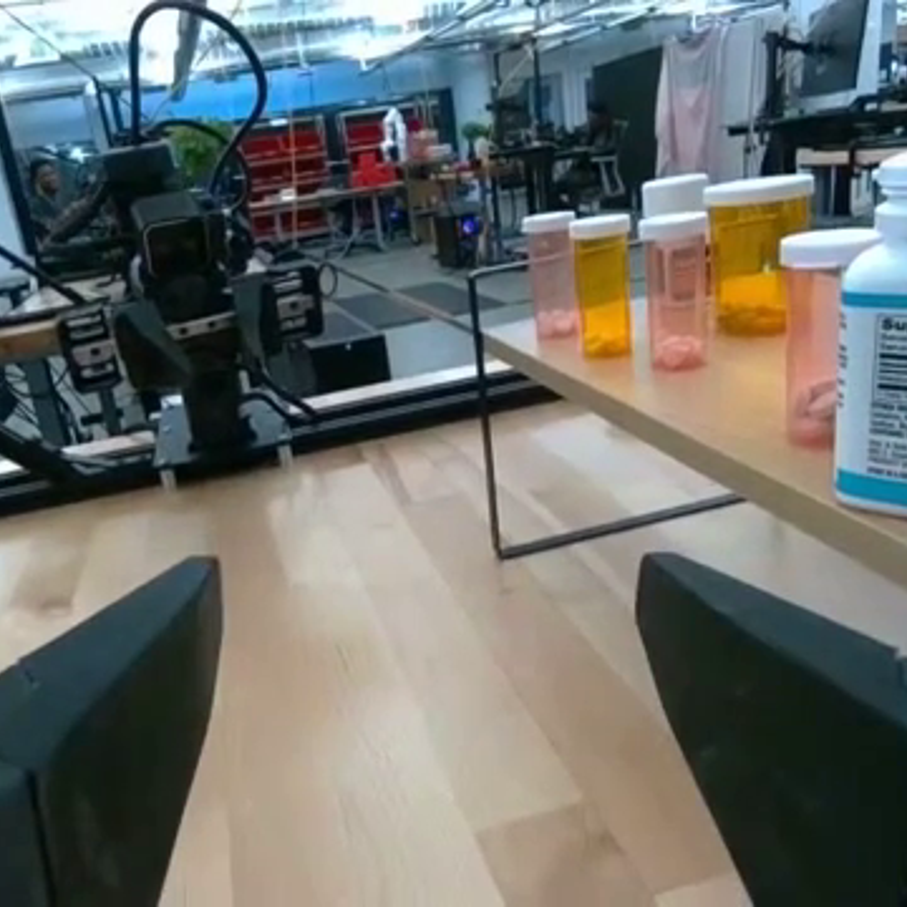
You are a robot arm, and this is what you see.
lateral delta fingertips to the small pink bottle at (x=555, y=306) 85 mm to the right
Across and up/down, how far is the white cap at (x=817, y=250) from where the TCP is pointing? 117 mm to the right and 29 mm up
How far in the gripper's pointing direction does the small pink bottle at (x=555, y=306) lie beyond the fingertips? 330 mm
